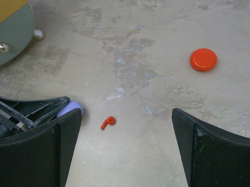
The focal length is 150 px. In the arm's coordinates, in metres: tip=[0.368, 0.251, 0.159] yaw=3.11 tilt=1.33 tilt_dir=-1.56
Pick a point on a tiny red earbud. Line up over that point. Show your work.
Tiny red earbud: at (108, 121)
Spot straight below the gripper: (142, 136)
Gap right in the picture ≈ -0.063 m
Gap up in the picture ≈ 0.028 m
Picture right, in the arm's axes = (cos(yaw), sin(yaw)) = (cos(3.11), sin(3.11)) = (-1.000, 0.032)
Picture up, in the arm's axes = (-sin(yaw), cos(yaw)) = (-0.032, -1.000)
Move = gap right × picture right + gap up × picture up = -0.063 × (-1.000, 0.032) + 0.028 × (-0.032, -1.000) = (0.062, -0.030) m
Target = tip + move = (0.368, 0.251) + (0.062, -0.030) = (0.430, 0.221) m
Distance to move = √(0.062² + (-0.030)²) = 0.069 m
Lined up to begin with (within 0.02 m)? 0.069 ≥ 0.02, so no
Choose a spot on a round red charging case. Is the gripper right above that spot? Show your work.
Round red charging case: at (202, 59)
Spot straight below the gripper: (142, 136)
Gap right in the picture ≈ 0.125 m
Gap up in the picture ≈ 0.136 m
Picture right, in the arm's axes = (cos(yaw), sin(yaw)) = (cos(3.11), sin(3.11)) = (-1.000, 0.032)
Picture up, in the arm's axes = (-sin(yaw), cos(yaw)) = (-0.032, -1.000)
Move = gap right × picture right + gap up × picture up = 0.125 × (-1.000, 0.032) + 0.136 × (-0.032, -1.000) = (-0.129, -0.132) m
Target = tip + move = (0.368, 0.251) + (-0.129, -0.132) = (0.239, 0.119) m
Distance to move = √((-0.129)² + (-0.132)²) = 0.185 m
Lined up (within 0.02 m)? 0.185 ≥ 0.02, so no
